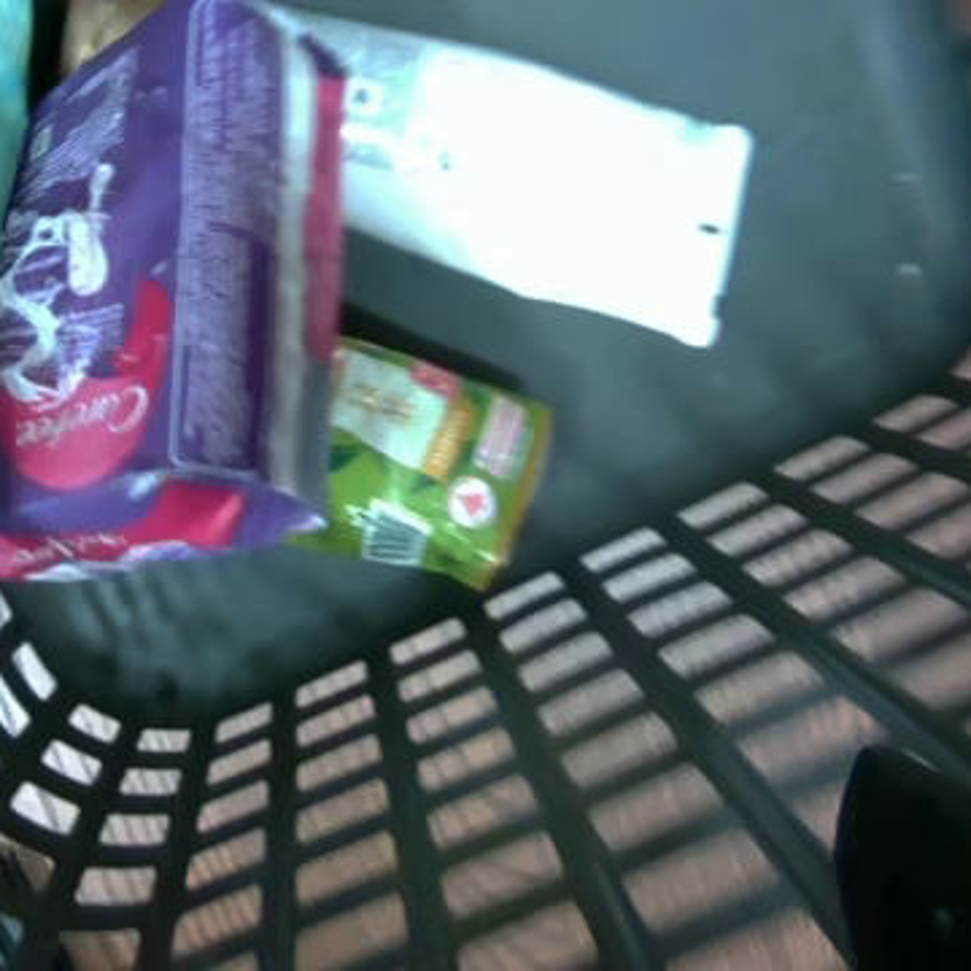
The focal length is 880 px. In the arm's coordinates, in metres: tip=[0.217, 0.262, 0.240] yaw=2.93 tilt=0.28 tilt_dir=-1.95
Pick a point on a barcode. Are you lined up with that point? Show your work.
Barcode: at (395, 535)
Going straight down, the gripper lands at: (334, 494)
Error right in the picture ≈ 0.019 m
Error up in the picture ≈ -0.013 m
Picture right, in the arm's axes = (cos(yaw), sin(yaw)) = (cos(2.93), sin(2.93)) = (-0.978, 0.210)
Picture up, in the arm's axes = (-sin(yaw), cos(yaw)) = (-0.210, -0.978)
Move = error right · picture right + error up · picture up = 0.019 · (-0.978, 0.210) + (-0.013) · (-0.210, -0.978) = (-0.016, 0.017) m
New position = tip + move = (0.217, 0.262) + (-0.016, 0.017) = (0.201, 0.279) m
Distance to move = √((-0.016)² + 0.017²) = 0.023 m
Lined up (within 0.02 m)? 0.023 ≥ 0.02, so no
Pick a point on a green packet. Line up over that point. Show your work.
Green packet: at (443, 440)
Going straight down, the gripper lands at: (334, 494)
Error right in the picture ≈ 0.033 m
Error up in the picture ≈ 0.017 m
Picture right, in the arm's axes = (cos(yaw), sin(yaw)) = (cos(2.93), sin(2.93)) = (-0.978, 0.210)
Picture up, in the arm's axes = (-sin(yaw), cos(yaw)) = (-0.210, -0.978)
Move = error right · picture right + error up · picture up = 0.033 · (-0.978, 0.210) + 0.017 · (-0.210, -0.978) = (-0.036, -0.010) m
New position = tip + move = (0.217, 0.262) + (-0.036, -0.010) = (0.181, 0.252) m
Distance to move = √((-0.036)² + (-0.010)²) = 0.037 m
Lined up before the move (within 0.02 m)? 0.037 ≥ 0.02, so no
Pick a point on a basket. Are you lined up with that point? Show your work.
Basket: at (508, 780)
Going straight down, the gripper lands at: (334, 494)
Error right in the picture ≈ 0.044 m
Error up in the picture ≈ -0.064 m
Picture right, in the arm's axes = (cos(yaw), sin(yaw)) = (cos(2.93), sin(2.93)) = (-0.978, 0.210)
Picture up, in the arm's axes = (-sin(yaw), cos(yaw)) = (-0.210, -0.978)
Move = error right · picture right + error up · picture up = 0.044 · (-0.978, 0.210) + (-0.064) · (-0.210, -0.978) = (-0.030, 0.072) m
New position = tip + move = (0.217, 0.262) + (-0.030, 0.072) = (0.187, 0.334) m
Distance to move = √((-0.030)² + 0.072²) = 0.078 m
Lined up (within 0.02 m)? 0.078 ≥ 0.02, so no
